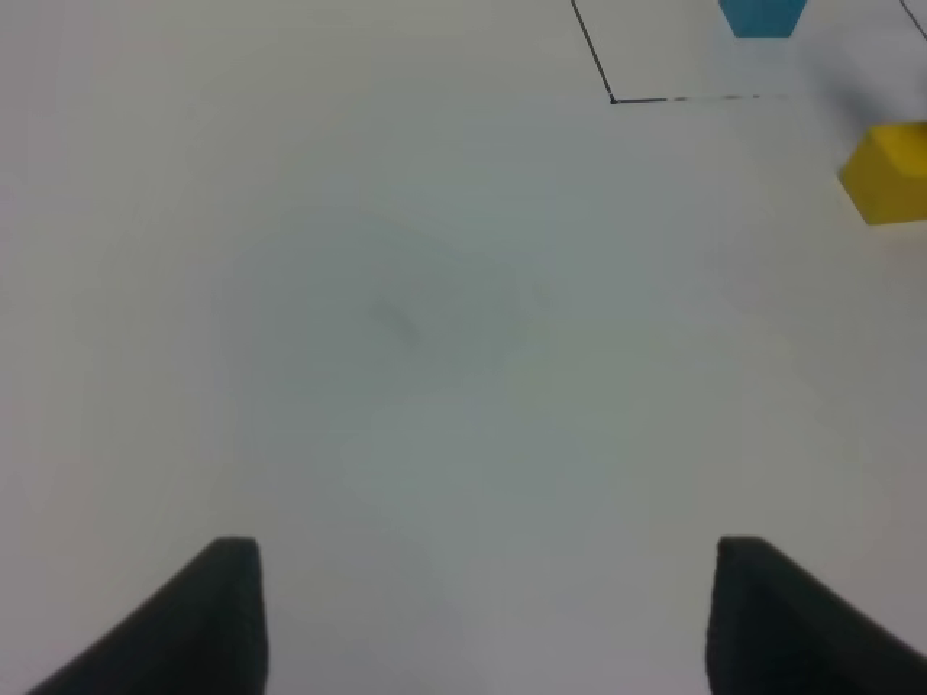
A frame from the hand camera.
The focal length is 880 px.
The z-distance from the camera to the yellow block seen at column 884, row 177 is 18.5 inches.
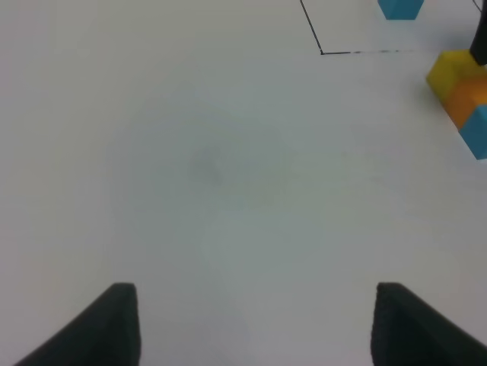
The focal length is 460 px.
The z-distance from the camera to the yellow block seen at column 453, row 66 is 18.7 inches.
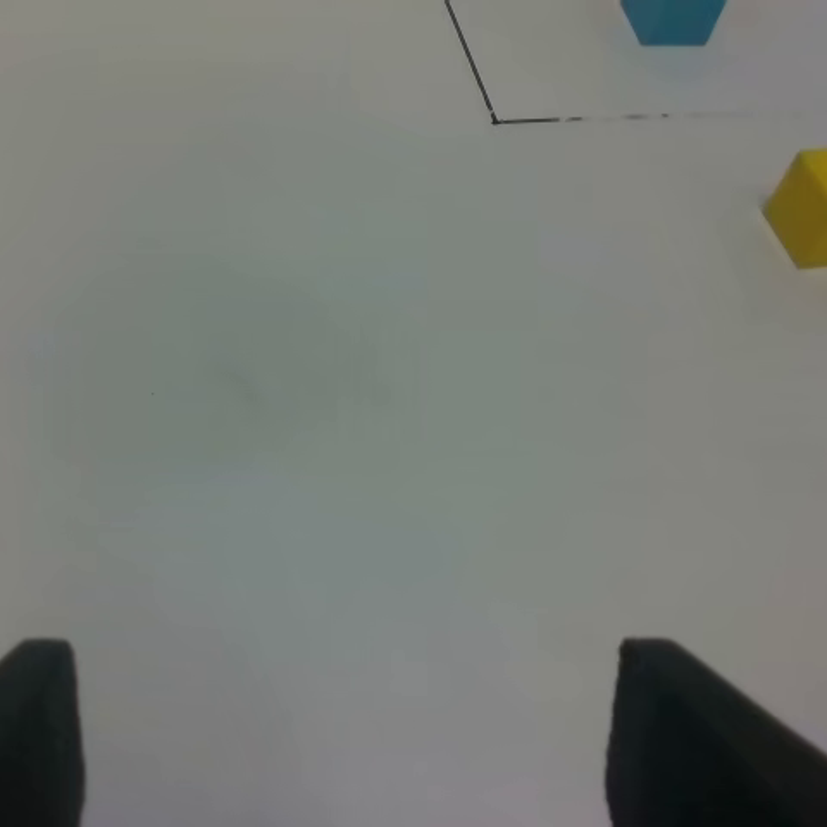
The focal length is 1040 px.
The z-distance from the camera to the yellow block seen at column 817, row 211 is 18.5 inches.
